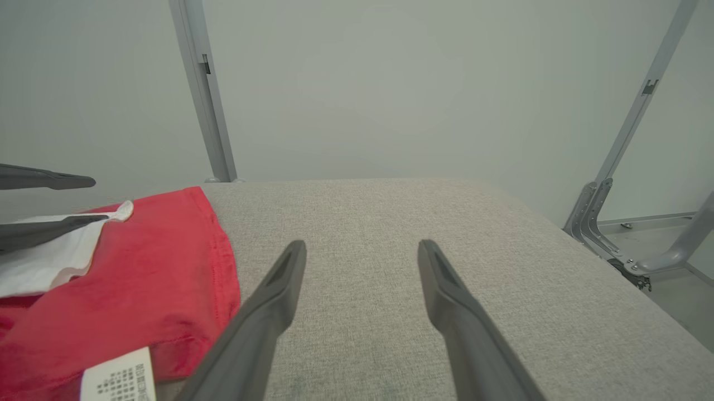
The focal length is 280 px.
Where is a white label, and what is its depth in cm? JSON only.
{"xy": [117, 380], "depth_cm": 11.4}
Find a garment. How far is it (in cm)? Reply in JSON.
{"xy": [75, 316], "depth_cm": 14.4}
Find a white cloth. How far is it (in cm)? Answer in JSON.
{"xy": [51, 270], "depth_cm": 17.0}
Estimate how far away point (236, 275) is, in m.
0.199
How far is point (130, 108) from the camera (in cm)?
55.2
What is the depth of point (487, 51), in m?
0.546
